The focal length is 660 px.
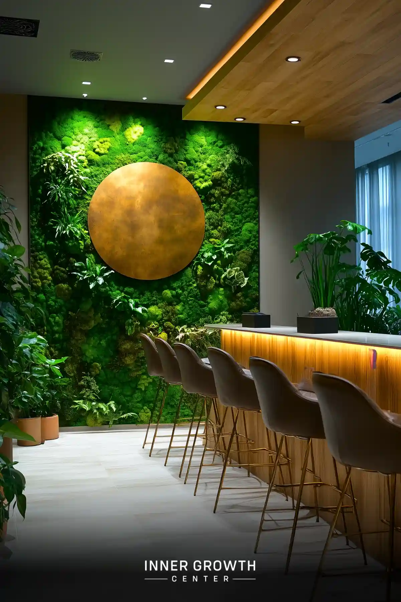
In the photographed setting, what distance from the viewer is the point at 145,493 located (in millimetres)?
4410

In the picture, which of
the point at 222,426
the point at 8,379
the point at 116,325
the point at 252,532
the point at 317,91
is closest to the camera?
the point at 8,379

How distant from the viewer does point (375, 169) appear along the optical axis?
1074 cm

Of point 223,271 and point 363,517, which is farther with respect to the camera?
point 223,271

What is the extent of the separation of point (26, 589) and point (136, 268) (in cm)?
433

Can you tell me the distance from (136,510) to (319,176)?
4692 millimetres

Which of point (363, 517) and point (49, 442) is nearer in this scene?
point (363, 517)

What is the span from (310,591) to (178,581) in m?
0.60

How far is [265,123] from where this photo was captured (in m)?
6.99

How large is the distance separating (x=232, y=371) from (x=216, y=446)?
888 mm

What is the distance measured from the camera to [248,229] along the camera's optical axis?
23.8 ft

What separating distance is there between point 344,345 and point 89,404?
368cm

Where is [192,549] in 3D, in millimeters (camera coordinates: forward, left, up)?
(3346, 38, -1262)

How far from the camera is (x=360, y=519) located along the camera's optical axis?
3.48 m

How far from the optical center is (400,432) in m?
2.46

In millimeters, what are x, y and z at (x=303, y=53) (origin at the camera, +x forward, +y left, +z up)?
(4863, -762, 1828)

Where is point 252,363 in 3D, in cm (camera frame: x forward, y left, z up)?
(327, -26, -31)

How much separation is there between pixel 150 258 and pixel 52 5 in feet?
9.30

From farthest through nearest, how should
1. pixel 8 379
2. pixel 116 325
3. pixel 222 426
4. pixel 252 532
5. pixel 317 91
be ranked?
pixel 116 325 > pixel 317 91 > pixel 222 426 > pixel 252 532 > pixel 8 379

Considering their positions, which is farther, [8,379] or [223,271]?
[223,271]

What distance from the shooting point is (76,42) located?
214 inches

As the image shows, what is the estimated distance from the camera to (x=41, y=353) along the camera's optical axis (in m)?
5.57

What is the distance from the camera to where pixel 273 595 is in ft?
9.27
